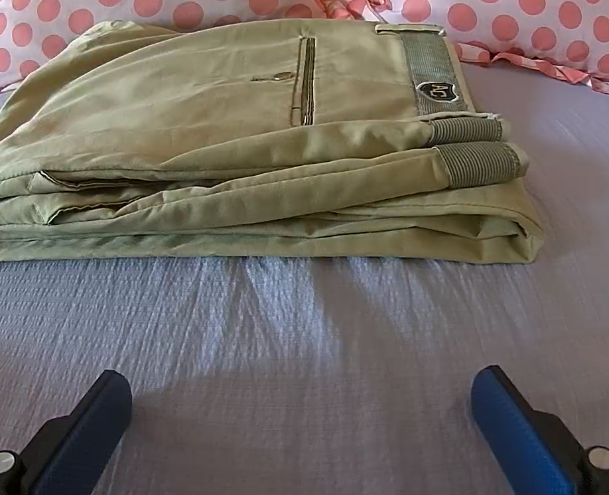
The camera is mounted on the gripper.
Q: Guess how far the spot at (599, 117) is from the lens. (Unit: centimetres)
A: The camera is separated from the spot at (599, 117) by 27.4 cm.
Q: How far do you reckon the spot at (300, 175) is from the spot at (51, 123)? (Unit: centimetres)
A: Straight-line distance, the spot at (300, 175) to the spot at (51, 123): 17.2 cm.
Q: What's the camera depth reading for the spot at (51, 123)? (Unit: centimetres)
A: The spot at (51, 123) sits 20.5 cm from the camera.
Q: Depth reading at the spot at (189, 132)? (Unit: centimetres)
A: The camera is separated from the spot at (189, 132) by 17.4 cm.
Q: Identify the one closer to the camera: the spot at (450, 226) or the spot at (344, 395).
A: Between the spot at (344, 395) and the spot at (450, 226), the nearer to the camera turns out to be the spot at (344, 395).
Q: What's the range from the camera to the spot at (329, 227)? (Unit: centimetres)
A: In this image, the depth of the spot at (329, 227) is roughly 15.3 cm.
